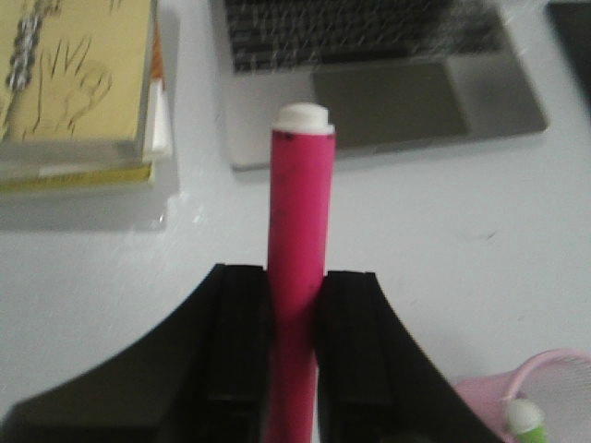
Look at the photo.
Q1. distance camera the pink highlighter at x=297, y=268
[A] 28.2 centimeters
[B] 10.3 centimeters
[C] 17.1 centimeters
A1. B

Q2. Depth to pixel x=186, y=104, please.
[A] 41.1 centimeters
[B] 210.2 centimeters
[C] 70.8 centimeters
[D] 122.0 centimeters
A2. A

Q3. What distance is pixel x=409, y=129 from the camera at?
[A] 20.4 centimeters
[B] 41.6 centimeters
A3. B

